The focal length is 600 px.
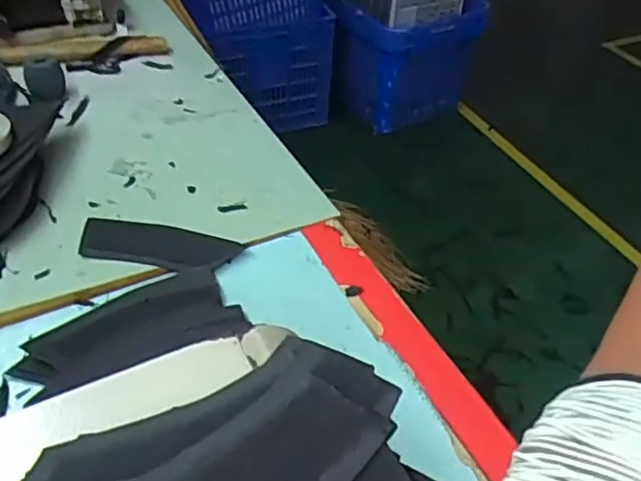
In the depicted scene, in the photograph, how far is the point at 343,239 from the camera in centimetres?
61.3

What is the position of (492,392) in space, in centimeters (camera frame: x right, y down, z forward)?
(40.1, 35.3, 140.3)

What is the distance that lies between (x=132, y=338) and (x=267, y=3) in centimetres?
147.7

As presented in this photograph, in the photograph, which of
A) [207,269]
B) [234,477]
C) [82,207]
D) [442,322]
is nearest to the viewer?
[234,477]

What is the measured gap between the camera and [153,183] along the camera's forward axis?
26.47 inches

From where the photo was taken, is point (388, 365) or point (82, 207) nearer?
point (388, 365)

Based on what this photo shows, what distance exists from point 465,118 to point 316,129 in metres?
0.546

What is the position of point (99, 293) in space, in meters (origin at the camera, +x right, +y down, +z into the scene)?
(-0.203, 0.048, 0.553)

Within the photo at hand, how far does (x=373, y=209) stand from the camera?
186.9 centimetres

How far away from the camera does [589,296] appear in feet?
5.083

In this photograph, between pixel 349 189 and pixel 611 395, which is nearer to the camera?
pixel 611 395

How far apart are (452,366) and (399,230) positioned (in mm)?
1409

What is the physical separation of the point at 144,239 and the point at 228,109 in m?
0.263

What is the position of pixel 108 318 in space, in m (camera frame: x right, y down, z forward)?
(-0.180, 0.066, 0.513)

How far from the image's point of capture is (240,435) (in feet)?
0.872

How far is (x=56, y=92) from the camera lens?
776 millimetres

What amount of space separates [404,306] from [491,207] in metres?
1.468

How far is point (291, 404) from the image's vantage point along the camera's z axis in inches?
10.72

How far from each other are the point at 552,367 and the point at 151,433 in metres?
1.346

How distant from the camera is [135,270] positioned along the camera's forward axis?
1.866ft

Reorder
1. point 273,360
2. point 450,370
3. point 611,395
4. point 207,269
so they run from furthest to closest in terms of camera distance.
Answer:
point 207,269, point 450,370, point 273,360, point 611,395

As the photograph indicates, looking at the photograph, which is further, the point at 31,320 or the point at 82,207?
the point at 82,207

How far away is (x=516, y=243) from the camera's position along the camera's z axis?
1.713 m
